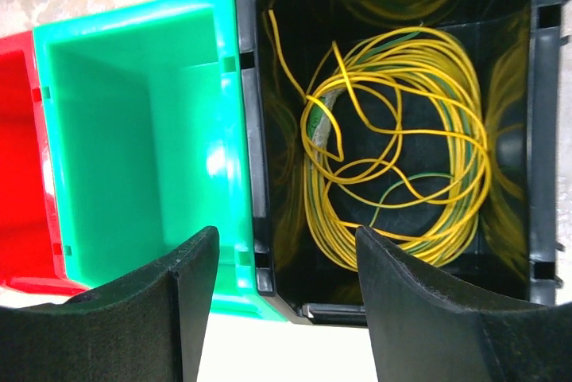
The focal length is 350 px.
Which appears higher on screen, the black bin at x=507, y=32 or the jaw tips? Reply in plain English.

In the frame, the black bin at x=507, y=32 appears higher than the jaw tips.

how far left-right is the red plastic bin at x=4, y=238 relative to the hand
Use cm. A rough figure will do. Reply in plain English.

It's 24 centimetres to the left.

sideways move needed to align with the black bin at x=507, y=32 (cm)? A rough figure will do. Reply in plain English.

About 9 centimetres to the right, I think.

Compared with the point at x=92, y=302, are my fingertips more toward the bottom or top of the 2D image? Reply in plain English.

The fingertips are nearer the top of the 2D image than the point at x=92, y=302.

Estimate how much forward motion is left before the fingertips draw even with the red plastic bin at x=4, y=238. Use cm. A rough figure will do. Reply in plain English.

7 centimetres from the fingertips.

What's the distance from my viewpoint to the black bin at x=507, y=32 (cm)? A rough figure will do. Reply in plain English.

Roughly 14 centimetres.

